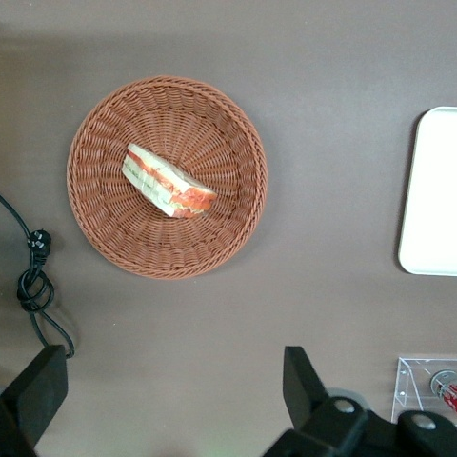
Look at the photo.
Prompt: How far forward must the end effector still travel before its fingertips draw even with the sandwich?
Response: Depth-wise, along the approach, the sandwich lies in front of the fingers by 334 mm.

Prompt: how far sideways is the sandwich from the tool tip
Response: In the left-right direction, the sandwich is displaced from the claw by 37 mm left.

